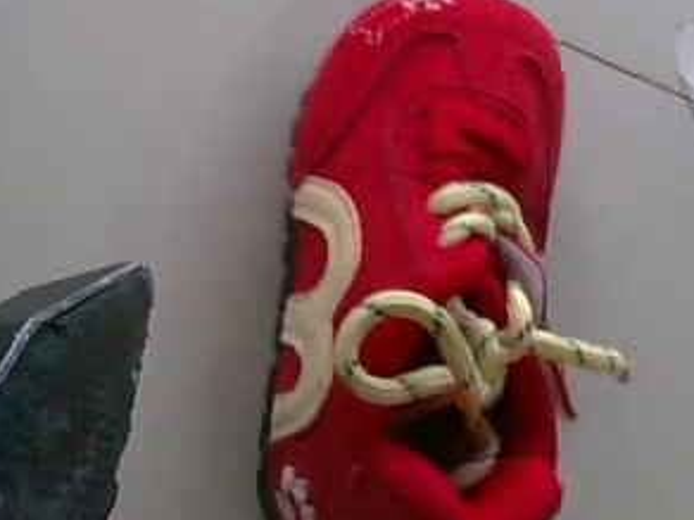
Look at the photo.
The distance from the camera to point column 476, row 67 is 22.5 cm.
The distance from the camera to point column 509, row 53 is 23.2 cm.
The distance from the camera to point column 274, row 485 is 19.9 cm.
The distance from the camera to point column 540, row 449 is 18.7 cm.
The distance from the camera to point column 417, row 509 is 17.1 cm.
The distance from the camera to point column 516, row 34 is 23.6 cm.
